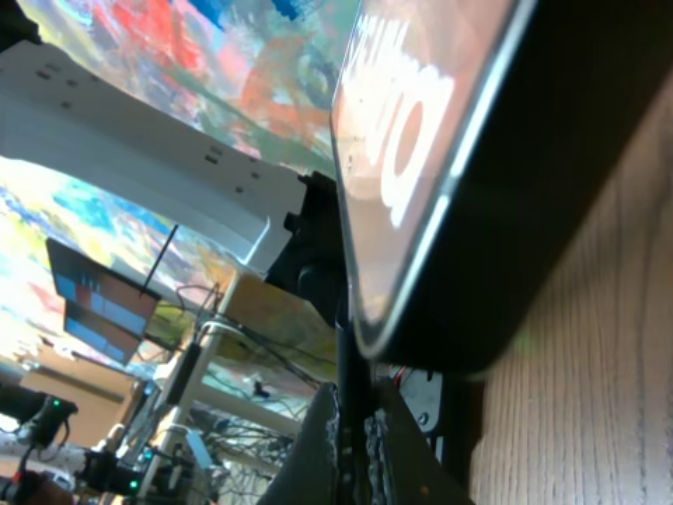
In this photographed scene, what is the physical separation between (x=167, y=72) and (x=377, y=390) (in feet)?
3.433

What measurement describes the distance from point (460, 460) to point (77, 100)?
13.07 inches

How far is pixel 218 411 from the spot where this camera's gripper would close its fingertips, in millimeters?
1451

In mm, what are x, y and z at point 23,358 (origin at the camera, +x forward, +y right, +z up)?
(3429, -2352, -796)

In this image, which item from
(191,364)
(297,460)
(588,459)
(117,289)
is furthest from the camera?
(117,289)

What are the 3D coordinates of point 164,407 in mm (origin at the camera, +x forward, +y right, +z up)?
(1299, -487, -441)

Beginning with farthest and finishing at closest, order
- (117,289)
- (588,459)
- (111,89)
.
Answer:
(117,289)
(111,89)
(588,459)

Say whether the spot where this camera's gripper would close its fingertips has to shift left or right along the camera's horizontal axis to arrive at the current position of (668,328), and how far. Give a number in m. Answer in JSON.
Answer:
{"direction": "right", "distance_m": 0.168}

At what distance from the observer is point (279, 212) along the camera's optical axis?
0.298 m

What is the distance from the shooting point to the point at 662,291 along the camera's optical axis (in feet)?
0.787

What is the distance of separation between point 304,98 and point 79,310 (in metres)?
1.398

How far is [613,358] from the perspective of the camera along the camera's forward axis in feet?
0.813

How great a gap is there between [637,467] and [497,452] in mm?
91

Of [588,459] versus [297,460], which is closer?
[297,460]

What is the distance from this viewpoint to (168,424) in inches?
48.99

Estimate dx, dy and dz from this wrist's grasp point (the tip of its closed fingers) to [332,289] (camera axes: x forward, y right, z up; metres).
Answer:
(0.216, -0.003, 0.009)

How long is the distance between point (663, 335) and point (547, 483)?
10.1cm

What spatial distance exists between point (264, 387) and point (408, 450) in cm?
241.2

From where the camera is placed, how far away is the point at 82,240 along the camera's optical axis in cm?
171.7

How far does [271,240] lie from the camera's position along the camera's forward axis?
296mm

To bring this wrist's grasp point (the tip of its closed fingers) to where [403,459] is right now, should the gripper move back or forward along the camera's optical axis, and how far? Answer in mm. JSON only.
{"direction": "back", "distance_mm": 28}

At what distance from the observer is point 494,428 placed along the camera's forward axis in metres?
0.300

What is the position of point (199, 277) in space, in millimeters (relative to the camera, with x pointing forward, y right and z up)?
(1655, -493, -89)

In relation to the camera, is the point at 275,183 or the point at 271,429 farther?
the point at 271,429

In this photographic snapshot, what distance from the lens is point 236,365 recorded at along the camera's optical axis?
224.5 cm

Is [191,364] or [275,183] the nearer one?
[275,183]

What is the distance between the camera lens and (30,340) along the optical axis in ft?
9.769
